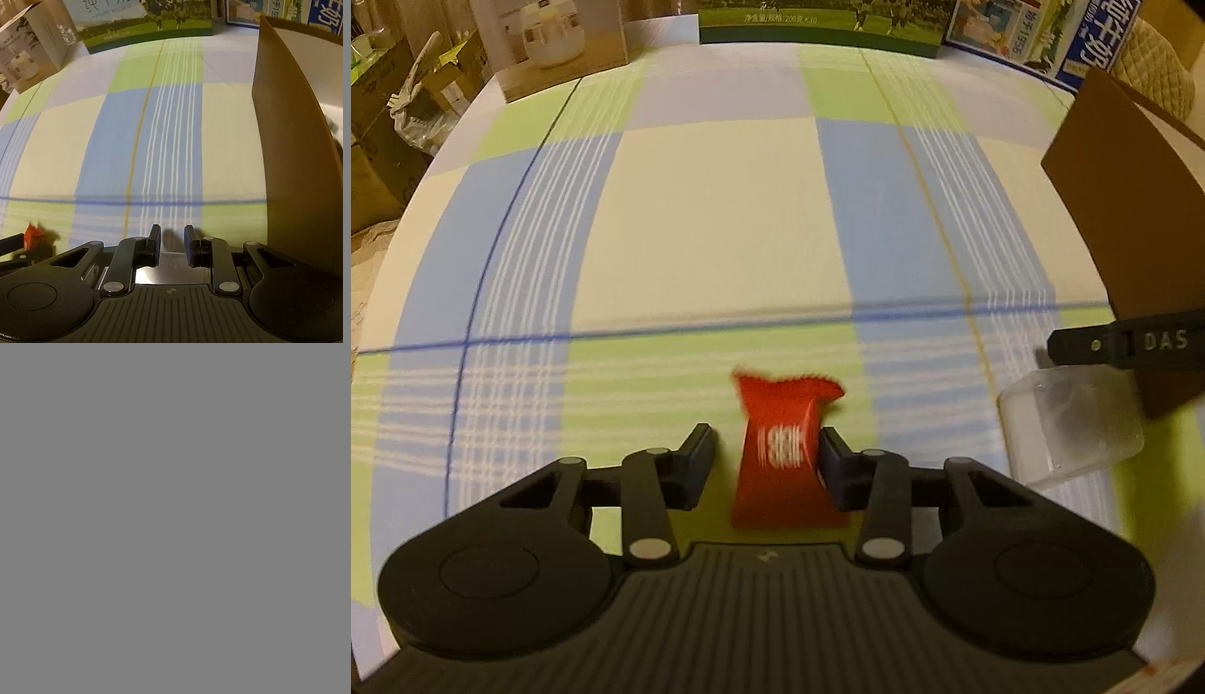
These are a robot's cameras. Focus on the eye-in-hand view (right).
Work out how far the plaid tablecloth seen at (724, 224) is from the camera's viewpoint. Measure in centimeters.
That's 21.9 cm.

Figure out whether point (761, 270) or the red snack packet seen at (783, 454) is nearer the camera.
Should be the red snack packet seen at (783, 454).

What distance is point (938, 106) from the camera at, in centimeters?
That's 29.6 cm.

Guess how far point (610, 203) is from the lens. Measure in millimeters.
Roughly 225 mm.

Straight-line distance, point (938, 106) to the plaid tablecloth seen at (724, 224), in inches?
About 9.7 in apart.

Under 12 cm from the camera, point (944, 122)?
No

